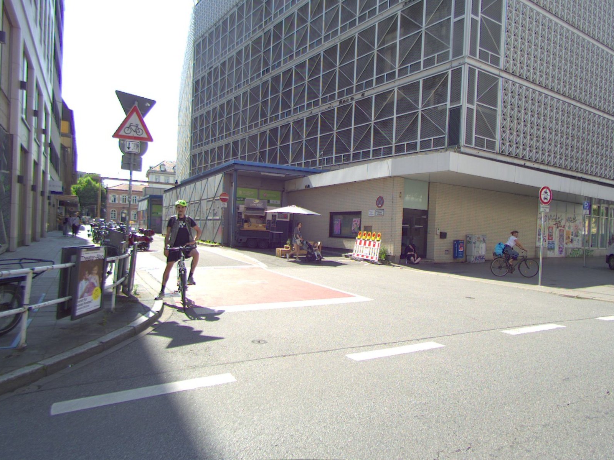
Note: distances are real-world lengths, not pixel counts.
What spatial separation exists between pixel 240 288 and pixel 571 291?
927 cm

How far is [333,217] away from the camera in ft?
71.9

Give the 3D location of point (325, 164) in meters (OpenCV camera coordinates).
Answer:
(1.26, -4.30, 25.94)

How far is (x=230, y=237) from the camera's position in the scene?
75.8 feet

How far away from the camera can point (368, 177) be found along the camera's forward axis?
1932cm

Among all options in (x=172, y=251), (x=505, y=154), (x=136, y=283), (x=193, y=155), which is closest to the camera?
(x=172, y=251)

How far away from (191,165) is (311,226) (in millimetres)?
25574

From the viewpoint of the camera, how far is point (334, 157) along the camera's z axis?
2539 cm

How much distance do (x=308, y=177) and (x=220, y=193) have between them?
5.69 meters

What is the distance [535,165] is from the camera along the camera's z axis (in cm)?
2187

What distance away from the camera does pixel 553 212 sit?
24732mm

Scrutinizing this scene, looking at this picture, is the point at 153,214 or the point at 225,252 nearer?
the point at 225,252

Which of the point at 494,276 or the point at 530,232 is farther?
the point at 530,232

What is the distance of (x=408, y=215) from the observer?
1881 centimetres

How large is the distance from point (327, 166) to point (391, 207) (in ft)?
29.1

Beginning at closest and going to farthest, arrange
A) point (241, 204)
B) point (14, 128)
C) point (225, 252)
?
point (14, 128) < point (225, 252) < point (241, 204)

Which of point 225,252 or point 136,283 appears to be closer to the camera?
point 136,283

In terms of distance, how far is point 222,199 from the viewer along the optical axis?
23.9m

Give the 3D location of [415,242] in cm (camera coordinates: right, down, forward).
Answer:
(626, 71, 2198)

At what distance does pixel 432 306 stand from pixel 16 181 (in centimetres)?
1812

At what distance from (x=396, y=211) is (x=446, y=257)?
165 inches

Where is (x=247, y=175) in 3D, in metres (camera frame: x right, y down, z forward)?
(-4.03, -3.51, 25.47)

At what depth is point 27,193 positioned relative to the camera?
16974 millimetres
